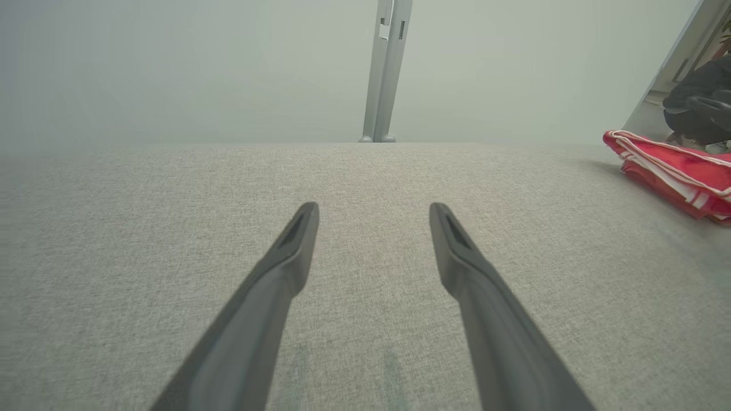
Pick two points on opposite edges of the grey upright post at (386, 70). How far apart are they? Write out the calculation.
Real size: about 7.3 cm
Edge pixels: (370, 69), (400, 72)
Apparent size = sqrt((400 - 370)^2 + (72 - 69)^2) = 30 px
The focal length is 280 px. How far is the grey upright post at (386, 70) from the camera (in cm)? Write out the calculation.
Depth = focal length * real size / apparent size = 280 * 7.3 / 30 = 68.1 cm
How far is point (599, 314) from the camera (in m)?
0.19
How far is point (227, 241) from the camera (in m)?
0.20
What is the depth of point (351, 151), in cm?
36.0
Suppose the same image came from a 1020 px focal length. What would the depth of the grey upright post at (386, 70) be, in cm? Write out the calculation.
Depth = focal length * real size / apparent size = 1020 * 7.3 / 30 = 248.2 cm
